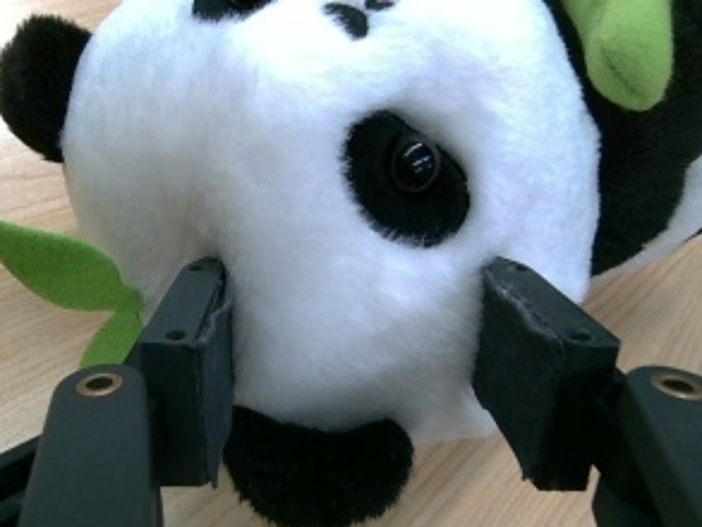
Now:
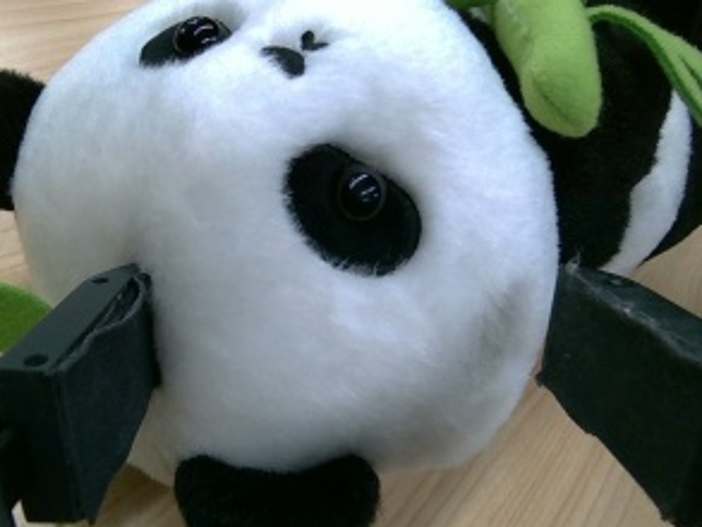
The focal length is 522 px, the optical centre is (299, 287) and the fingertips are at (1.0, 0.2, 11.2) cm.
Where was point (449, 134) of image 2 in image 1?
[508, 106]
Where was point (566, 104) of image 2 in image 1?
[634, 75]
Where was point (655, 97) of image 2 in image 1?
out of view
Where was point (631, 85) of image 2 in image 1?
out of view
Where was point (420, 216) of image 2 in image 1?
[469, 190]
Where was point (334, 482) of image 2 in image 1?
[371, 443]
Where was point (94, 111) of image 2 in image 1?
[150, 65]
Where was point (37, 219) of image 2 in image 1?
[90, 174]
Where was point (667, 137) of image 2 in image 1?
out of view
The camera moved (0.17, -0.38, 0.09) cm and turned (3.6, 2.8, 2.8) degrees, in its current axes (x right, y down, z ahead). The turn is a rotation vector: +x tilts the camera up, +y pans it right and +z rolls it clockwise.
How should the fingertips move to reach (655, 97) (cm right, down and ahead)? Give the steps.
Match in image 1: out of view, so can't triangulate
Depth ≈ 12.5 cm
Right of the camera = (x - centre x) × depth / focal length = (655 - 299) × 12.5 / 522 = 8.5 cm
Down from the camera = (y - centre y) × depth / focal length = (97 - 287) × 12.5 / 522 = -4.5 cm
From the fingertips = (right, down, depth) - fingertips = (8.5, -4.5, 12.5) - (1.0, 0.2, 11.2) = (7.5, -4.7, 1.3) cm
Between the fingers? no
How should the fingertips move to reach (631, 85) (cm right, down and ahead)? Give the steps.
Match in image 1: out of view, so can't triangulate
Depth ≈ 12.2 cm
Right of the camera = (x - centre x) × depth / focal length = (631 - 299) × 12.2 / 522 = 7.8 cm
Down from the camera = (y - centre y) × depth / focal length = (85 - 287) × 12.2 / 522 = -4.7 cm
From the fingertips = (right, down, depth) - fingertips = (7.8, -4.7, 12.2) - (1.0, 0.2, 11.2) = (6.8, -4.9, 1.0) cm
Between the fingers? no
